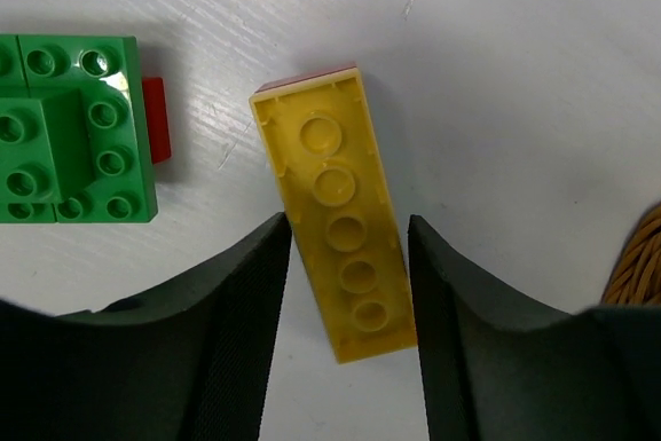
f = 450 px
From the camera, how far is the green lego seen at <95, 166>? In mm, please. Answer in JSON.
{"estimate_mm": 148}
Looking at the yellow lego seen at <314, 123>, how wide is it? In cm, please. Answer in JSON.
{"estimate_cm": 3.1}
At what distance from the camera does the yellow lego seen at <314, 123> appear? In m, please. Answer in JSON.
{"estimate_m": 0.130}
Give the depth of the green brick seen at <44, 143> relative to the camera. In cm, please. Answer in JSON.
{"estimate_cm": 12.7}
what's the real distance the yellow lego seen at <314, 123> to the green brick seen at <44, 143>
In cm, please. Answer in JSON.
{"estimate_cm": 7.7}
